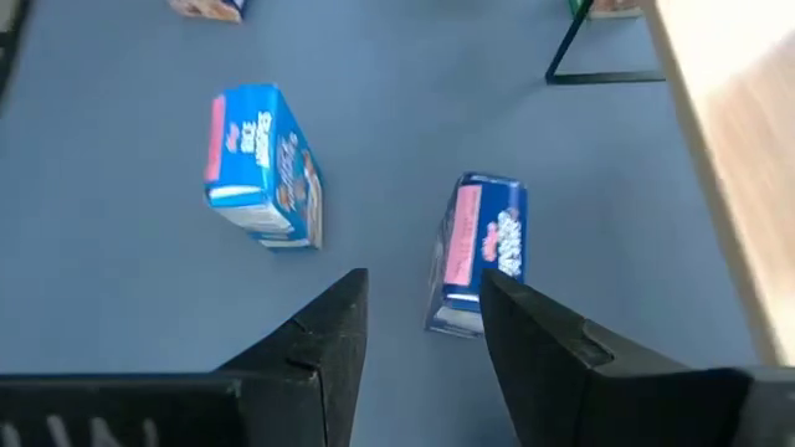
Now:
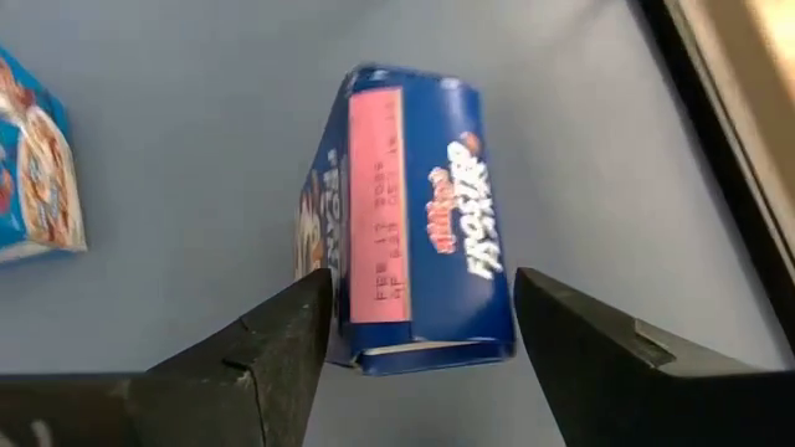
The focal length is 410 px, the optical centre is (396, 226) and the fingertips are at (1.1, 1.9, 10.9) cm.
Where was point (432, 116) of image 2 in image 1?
[496, 199]
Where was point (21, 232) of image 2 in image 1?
[306, 233]
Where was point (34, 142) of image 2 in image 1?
[313, 192]
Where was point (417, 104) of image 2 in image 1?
[488, 193]
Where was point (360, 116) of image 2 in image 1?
[461, 196]
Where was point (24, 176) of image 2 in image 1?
[309, 208]
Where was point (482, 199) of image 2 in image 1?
[514, 239]
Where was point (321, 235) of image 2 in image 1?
[443, 250]
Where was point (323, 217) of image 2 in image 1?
[444, 242]
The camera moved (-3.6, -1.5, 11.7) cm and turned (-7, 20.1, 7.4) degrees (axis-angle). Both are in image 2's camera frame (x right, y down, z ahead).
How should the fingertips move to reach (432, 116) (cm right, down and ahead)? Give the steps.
Match in image 1: (496, 199)
Lens distortion: small
Corrected for the turn = (496, 199) rotated by (7, -20.1, -7.4) degrees = (343, 145)
Disparity in x = 343 − 432 = -89 px
Pixels from centre = 343 − 396 = -53 px
Depth = (focal length × move right − pixels from centre × move ahead) ÷ disparity = (410 × (-3.6) − (-53) × 11.7) ÷ (-89) = (-1476 − (-620.1)) ÷ (-89) = -855.9 ÷ (-89) = 9.6 cm
Right of the camera = (x − centre x) × depth ÷ focal length = (432 − 396) × 9.6 ÷ 410 = 0.8 cm
Down from the camera = (y − centre y) × depth ÷ focal length = (116 − 226) × 9.6 ÷ 410 = -2.6 cm
Offset = (right, down, depth) − fingertips = (0.8, -2.6, 9.6) − (1.1, 1.9, 10.9) = (-0.3, -4.5, -1.3) cm
Between the fingers? no
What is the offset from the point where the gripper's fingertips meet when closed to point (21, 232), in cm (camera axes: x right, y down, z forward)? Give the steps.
Match in image 1: (306, 233)
Lens distortion: small
Corrected for the turn = (306, 233) rotated by (7, -20.1, -7.4) degrees = (133, 203)
Disparity in x = 133 − 21 = 112 px
Pixels from centre = 133 − 396 = -263 px
Depth = (focal length × move right − pixels from centre × move ahead) ÷ disparity = (410 × (-3.6) − (-263) × 11.7) ÷ 112 = (-1476 − (-3077.1)) ÷ 112 = 1601.1 ÷ 112 = 14.3 cm
Right of the camera ≈ -13.3 cm
Down from the camera ≈ 0.2 cm
Offset = (right, down, depth) − fingertips = (-13.3, 0.2, 14.3) − (1.1, 1.9, 10.9) = (-14.4, -1.7, 3.4) cm
Between the fingers? no
